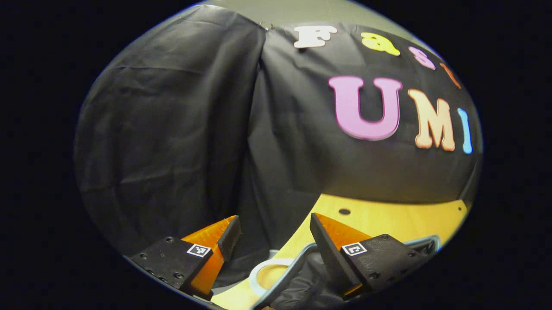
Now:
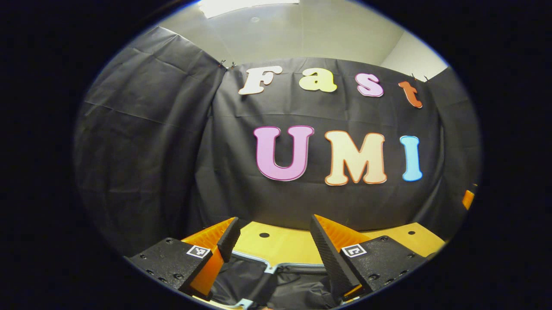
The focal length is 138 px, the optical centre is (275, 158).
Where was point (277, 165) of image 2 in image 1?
[364, 120]
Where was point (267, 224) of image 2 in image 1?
[342, 197]
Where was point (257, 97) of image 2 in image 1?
[320, 50]
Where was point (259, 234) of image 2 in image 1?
[339, 210]
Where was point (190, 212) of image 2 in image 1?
[243, 188]
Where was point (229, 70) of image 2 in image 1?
[269, 31]
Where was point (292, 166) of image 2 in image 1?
[384, 121]
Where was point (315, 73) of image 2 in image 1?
[373, 37]
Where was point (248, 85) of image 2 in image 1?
[303, 39]
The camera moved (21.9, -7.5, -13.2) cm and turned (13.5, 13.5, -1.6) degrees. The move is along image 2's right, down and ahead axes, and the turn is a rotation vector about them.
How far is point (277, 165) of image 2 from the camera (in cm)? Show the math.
In image 1: (364, 120)
Lens distortion: too large to triangulate
Depth ≈ 66.5 cm
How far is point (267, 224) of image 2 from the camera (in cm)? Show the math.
In image 1: (342, 197)
Lens distortion: too large to triangulate
Depth ≈ 68.1 cm
